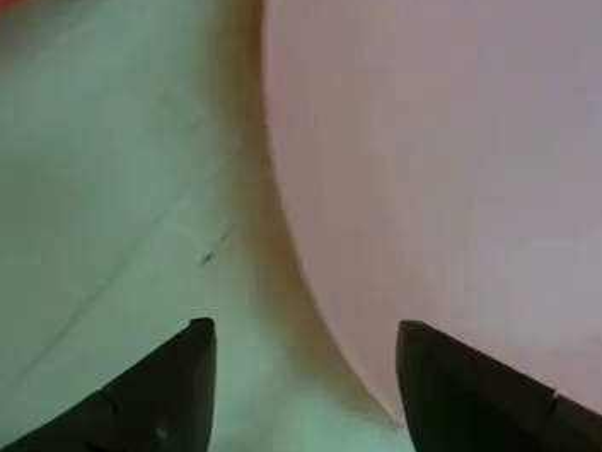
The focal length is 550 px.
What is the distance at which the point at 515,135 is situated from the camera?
0.662ft

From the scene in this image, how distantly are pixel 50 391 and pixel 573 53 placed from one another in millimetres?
211

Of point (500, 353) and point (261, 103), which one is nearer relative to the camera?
point (261, 103)

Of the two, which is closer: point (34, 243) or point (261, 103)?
point (34, 243)

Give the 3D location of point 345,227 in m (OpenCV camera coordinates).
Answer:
(0.012, 0.001, 0.164)

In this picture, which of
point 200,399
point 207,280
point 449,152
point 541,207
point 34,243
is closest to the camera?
point 200,399

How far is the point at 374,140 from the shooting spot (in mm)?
169

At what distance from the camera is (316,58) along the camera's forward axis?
0.16m

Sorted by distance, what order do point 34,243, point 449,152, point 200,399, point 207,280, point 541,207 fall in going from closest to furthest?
point 200,399 → point 34,243 → point 207,280 → point 449,152 → point 541,207

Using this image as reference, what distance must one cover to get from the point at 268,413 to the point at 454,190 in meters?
0.09

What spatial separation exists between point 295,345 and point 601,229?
0.14m

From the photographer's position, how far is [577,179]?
22.0 cm

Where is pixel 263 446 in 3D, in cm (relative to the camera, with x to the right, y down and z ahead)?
(-1.1, 6.1, 15.1)

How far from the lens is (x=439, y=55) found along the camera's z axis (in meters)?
0.18

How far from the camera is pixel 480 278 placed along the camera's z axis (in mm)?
195

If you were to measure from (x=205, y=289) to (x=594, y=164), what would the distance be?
0.17 m

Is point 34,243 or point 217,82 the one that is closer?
point 34,243

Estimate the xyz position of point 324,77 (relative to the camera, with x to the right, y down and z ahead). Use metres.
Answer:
(0.006, -0.042, 0.160)

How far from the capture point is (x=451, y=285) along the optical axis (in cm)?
18.8

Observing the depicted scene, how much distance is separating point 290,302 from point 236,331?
0.02 m

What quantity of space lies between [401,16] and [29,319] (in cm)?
13.6

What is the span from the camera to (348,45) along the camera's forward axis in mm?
164

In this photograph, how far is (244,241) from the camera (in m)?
0.15
